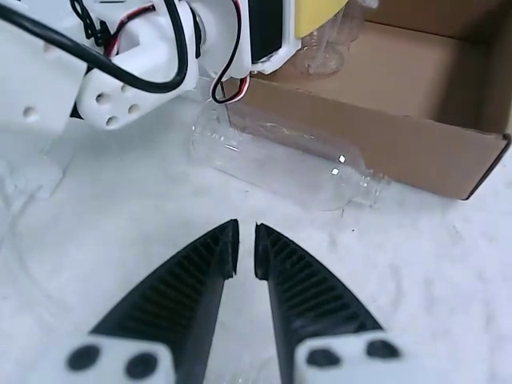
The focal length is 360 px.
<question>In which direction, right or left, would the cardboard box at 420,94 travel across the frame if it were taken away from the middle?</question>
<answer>Right.</answer>
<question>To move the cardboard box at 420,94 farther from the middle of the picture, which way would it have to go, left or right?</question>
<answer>Right.</answer>
